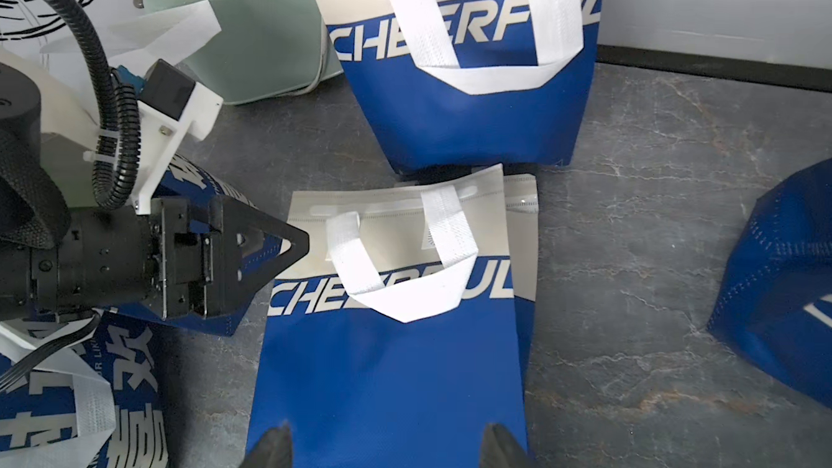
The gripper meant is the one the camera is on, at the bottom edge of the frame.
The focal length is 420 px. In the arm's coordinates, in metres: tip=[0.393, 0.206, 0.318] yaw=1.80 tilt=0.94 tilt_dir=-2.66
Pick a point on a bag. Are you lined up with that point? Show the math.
Bag: at (396, 365)
Going straight down, the gripper lands at: (502, 424)
Gap right in the image: about -0.053 m
Gap up in the image: about 0.034 m
Image right, in the arm's axes = (cos(yaw), sin(yaw)) = (cos(1.80), sin(1.80)) = (-0.227, 0.974)
Image up, in the arm's axes = (-sin(yaw), cos(yaw)) = (-0.974, -0.227)
Move = gap right * image right + gap up * image up = -0.053 * (-0.227, 0.974) + 0.034 * (-0.974, -0.227) = (-0.021, -0.059) m
New position = tip + move = (0.393, 0.206) + (-0.021, -0.059) = (0.372, 0.147) m
Length of the move = sqrt((-0.021)^2 + (-0.059)^2) = 0.063 m
Lined up (within 0.02 m)? 0.063 >= 0.02, so no
